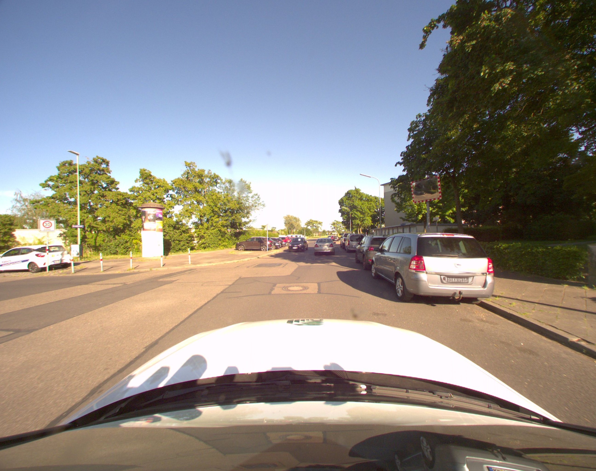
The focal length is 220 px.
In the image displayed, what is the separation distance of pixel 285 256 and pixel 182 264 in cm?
773

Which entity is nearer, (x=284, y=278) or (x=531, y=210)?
(x=284, y=278)

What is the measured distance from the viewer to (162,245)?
56.0 feet

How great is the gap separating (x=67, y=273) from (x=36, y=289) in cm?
488

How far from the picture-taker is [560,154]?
22.7 feet

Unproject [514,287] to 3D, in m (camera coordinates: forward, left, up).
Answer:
(5.81, -5.54, -1.37)

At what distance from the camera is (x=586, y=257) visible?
5702mm

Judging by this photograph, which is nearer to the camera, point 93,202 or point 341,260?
point 341,260

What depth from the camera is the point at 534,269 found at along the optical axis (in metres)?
6.99

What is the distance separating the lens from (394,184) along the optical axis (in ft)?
45.2

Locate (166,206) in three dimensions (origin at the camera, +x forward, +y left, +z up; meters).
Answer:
(23.58, 14.35, 2.89)

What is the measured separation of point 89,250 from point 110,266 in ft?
35.0

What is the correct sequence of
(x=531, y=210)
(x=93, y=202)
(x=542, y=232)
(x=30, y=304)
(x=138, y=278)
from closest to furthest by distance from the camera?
(x=30, y=304) < (x=138, y=278) < (x=93, y=202) < (x=542, y=232) < (x=531, y=210)

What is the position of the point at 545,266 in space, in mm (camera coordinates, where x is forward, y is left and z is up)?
(6657, -7252, -942)

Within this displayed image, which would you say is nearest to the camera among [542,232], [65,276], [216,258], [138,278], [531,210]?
[138,278]

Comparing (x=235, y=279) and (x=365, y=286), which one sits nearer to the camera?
(x=365, y=286)

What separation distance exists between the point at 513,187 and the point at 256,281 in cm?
3754

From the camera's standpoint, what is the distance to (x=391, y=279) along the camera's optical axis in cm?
601

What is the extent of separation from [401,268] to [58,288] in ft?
36.7

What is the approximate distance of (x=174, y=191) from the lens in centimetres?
2539

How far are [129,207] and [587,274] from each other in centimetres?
3054

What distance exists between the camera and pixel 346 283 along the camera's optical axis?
22.9 ft

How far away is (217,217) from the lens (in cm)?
3007
